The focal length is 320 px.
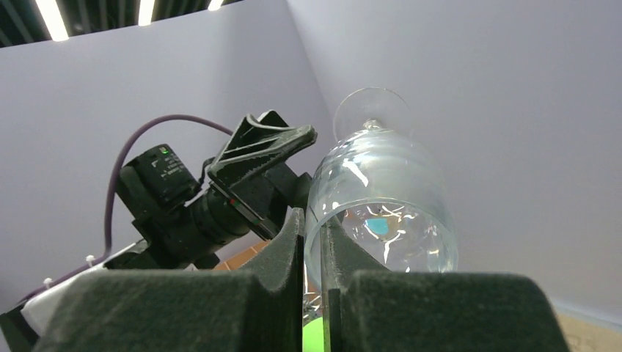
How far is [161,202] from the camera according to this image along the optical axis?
12.04 inches

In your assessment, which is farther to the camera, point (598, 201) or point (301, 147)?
point (598, 201)

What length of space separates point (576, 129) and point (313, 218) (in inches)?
22.60

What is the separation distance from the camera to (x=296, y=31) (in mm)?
978

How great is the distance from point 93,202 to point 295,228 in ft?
2.646

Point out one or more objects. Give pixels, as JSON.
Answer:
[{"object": "wine glass", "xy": [381, 198]}]

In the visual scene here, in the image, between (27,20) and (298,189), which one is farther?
(27,20)

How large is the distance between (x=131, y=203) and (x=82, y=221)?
0.543 m

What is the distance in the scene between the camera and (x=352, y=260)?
0.085 meters

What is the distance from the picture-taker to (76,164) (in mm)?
718

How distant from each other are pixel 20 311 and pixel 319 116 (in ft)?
2.659

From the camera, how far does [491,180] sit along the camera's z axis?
2.195 ft

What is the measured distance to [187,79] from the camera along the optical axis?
825 millimetres

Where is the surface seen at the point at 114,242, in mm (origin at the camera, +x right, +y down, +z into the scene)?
(-485, 146, 755)

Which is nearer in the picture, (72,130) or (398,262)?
(398,262)

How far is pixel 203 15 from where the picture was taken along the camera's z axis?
0.839m

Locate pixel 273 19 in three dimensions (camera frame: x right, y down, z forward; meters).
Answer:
(-0.128, -0.479, 0.937)

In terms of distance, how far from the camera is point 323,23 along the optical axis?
87.6cm
